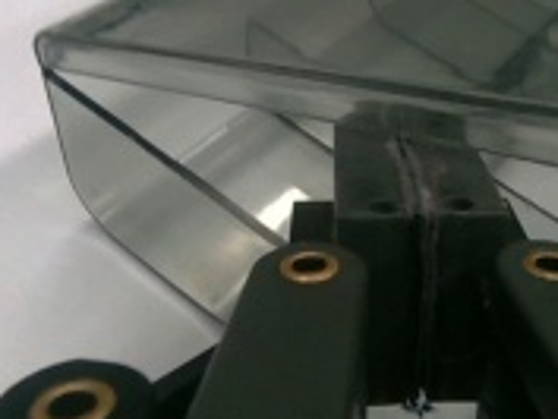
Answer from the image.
which one is more distant point 36,253 or point 14,29
Tell me briefly.
Point 14,29 is the more distant one.
From the viewpoint of this shot, is point 200,291 under 30 cm away?
Yes
distance from point 17,187 to point 45,253? Tell me briefly.
I'd say 2.1 cm.
I'd like the distance from the camera to point 181,259. Tell me briefly.
Point 181,259 sits about 16.6 cm away.
